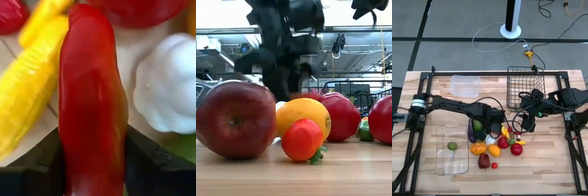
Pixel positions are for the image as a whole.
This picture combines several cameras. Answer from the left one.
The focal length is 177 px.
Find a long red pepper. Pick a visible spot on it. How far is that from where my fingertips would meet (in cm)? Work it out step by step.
Where the fingertips would meet: at (92, 130), depth ≈ 11.0 cm
Long red pepper: at (90, 98), depth ≈ 7.3 cm
Forward = object depth - fingertip depth = 7.3 - 11.0 = -3.7 cm
Right of the fingertips ≈ -0.4 cm
Down from the fingertips ≈ -2.0 cm
Total distance = √(forward² + right² + down²) = √((-3.7)² + (-0.4)² + (-2.0)²) = 4.2 cm
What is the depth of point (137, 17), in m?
0.100
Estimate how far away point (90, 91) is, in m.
0.073
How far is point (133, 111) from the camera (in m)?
0.145
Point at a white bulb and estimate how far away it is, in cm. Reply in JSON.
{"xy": [183, 82], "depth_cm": 8.9}
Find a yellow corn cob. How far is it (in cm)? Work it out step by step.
Position in the image: (18, 93)
Edges: (3, 73), (45, 104)
Span in pixels = √((45 - 3)² + (104 - 73)²) = 52 px
Physical span ≈ 3.7 cm
Depth = focal length × physical span / span in pixels = 177 × 3.7 / 52 = 12.6 cm
